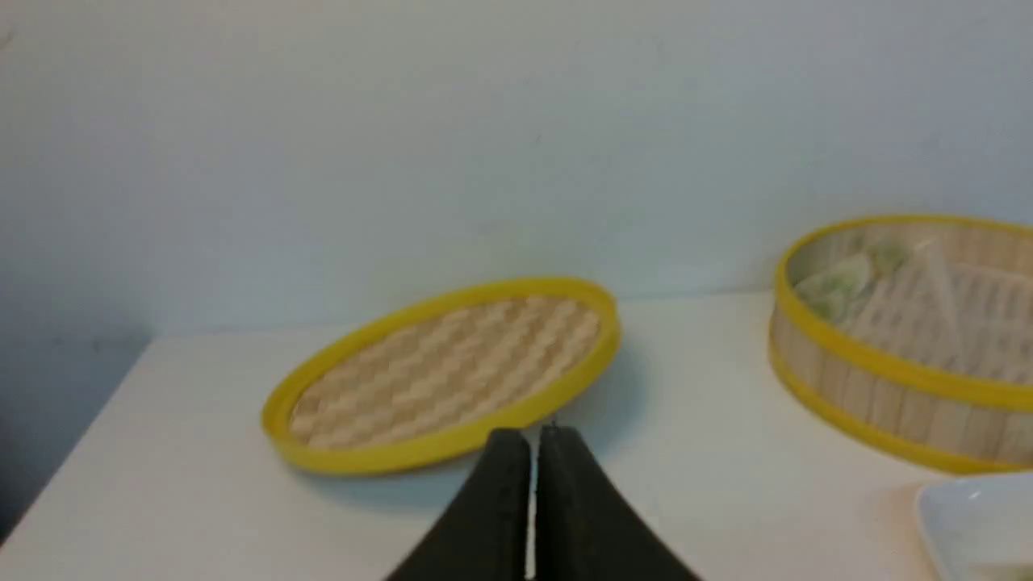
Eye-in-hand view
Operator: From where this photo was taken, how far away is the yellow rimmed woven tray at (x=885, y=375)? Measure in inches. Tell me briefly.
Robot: It's about 17.1 in away.
